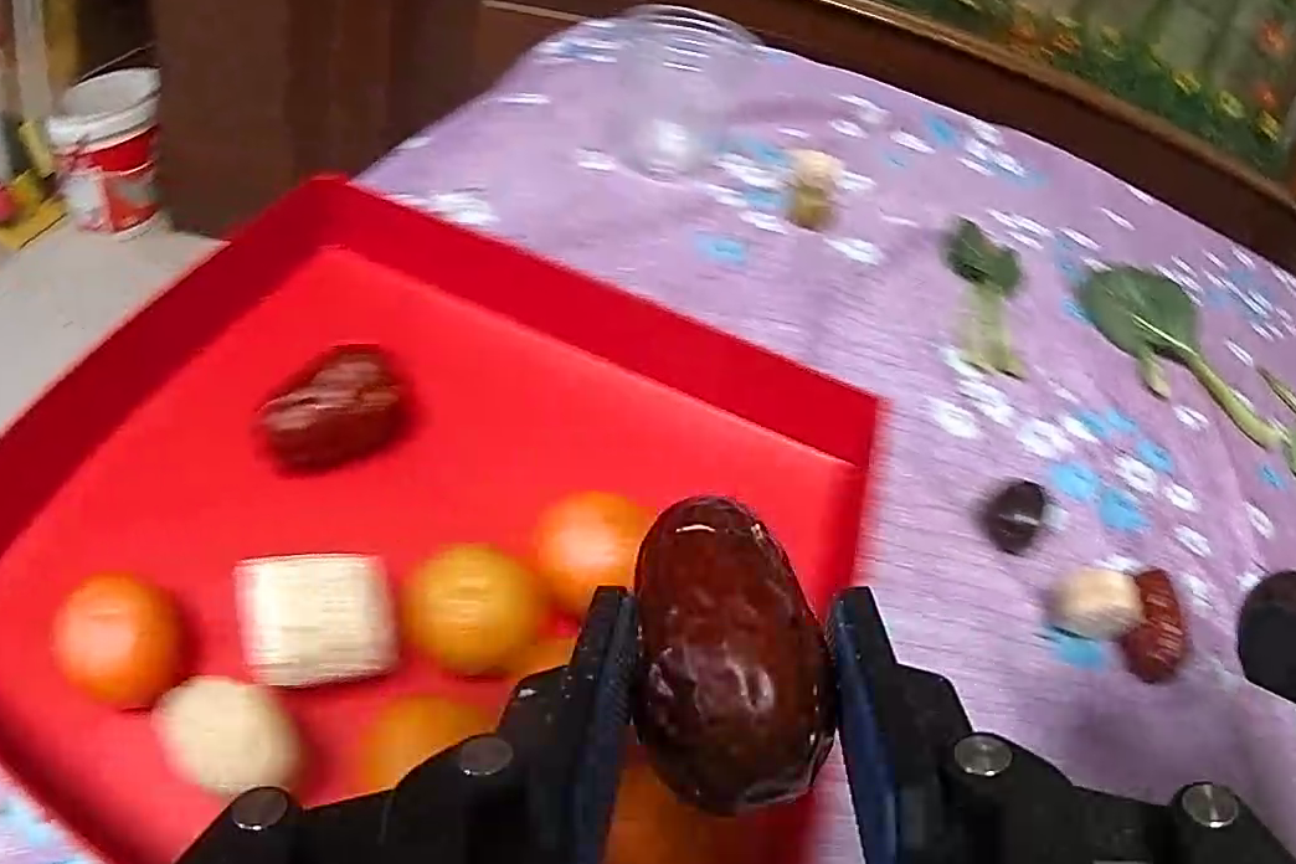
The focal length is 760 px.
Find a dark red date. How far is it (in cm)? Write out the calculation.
Position in the image: (731, 673)
Endpoints: (639, 656), (825, 654)
Size in pixels = sqrt((825 - 639)**2 + (656 - 654)**2) = 186 px
Actual size ~ 2.7 cm
Depth = focal length * actual size / size in pixels = 760 * 2.7 / 186 = 11.0 cm
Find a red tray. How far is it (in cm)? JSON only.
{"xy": [613, 369], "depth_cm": 28.0}
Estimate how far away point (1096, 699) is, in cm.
23.0
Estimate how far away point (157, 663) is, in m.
0.134
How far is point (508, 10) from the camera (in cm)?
122.7
